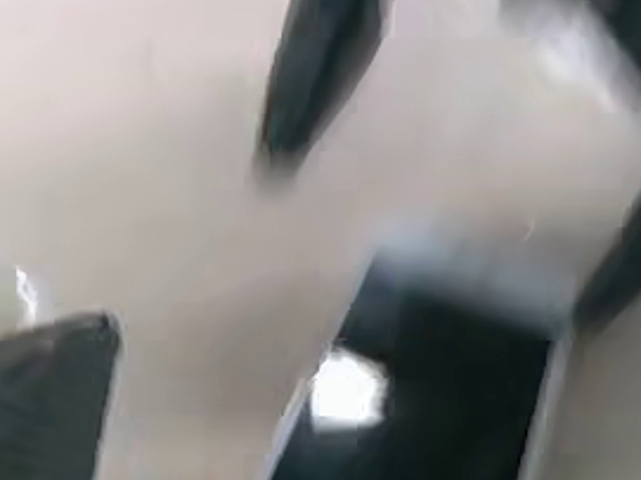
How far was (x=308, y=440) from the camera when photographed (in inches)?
7.87

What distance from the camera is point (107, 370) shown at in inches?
3.82

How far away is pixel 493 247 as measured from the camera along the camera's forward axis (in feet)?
0.82

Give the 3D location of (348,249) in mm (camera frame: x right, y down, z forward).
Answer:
(7, 3, 240)

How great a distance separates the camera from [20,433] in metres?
0.07

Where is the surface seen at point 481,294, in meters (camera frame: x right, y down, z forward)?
(0.041, 0.014, 0.237)

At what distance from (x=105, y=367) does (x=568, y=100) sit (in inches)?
9.35

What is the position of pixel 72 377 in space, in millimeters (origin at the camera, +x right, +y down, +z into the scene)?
(-23, 13, 86)

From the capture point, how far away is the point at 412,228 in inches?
9.81

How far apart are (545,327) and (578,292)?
0.01m

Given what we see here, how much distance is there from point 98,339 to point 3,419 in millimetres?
24

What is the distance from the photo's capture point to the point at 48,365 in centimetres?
8.2

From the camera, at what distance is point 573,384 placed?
218 mm

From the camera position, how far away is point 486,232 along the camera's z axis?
252mm

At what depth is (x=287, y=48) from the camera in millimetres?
222

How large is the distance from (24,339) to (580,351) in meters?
0.17

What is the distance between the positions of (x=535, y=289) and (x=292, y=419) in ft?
0.25
